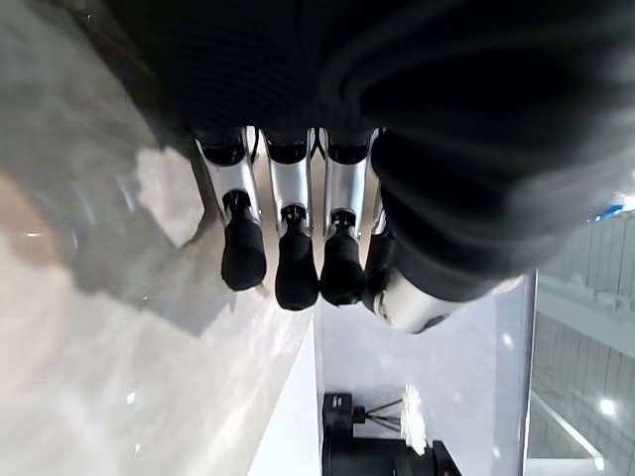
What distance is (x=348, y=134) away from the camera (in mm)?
109

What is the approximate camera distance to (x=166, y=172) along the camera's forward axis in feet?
0.32

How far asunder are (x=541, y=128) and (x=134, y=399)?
0.11 metres

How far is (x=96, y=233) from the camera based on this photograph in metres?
0.07

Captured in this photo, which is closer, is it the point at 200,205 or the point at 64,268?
the point at 64,268

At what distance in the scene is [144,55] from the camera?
7.9 centimetres

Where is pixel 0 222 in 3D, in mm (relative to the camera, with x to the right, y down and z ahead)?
(-54, -6, 52)

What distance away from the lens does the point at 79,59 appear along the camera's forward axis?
2.53 inches

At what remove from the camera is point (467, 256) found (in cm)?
6.9

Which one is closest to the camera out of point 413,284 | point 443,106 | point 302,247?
point 443,106

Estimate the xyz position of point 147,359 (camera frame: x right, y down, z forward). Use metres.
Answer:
(-0.051, 0.030, 0.089)

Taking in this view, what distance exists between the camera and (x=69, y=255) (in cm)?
6.6

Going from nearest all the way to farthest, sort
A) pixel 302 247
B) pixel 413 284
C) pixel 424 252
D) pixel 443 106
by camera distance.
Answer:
pixel 443 106 < pixel 424 252 < pixel 413 284 < pixel 302 247

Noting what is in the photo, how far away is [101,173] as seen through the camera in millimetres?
73

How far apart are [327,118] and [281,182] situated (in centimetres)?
6.0

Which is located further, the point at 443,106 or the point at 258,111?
the point at 258,111

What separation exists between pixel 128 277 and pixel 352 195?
8.6cm

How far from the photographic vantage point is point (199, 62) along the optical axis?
6.6 cm

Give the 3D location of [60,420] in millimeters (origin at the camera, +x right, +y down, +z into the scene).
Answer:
(-57, 36, 67)

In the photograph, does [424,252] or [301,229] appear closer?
[424,252]
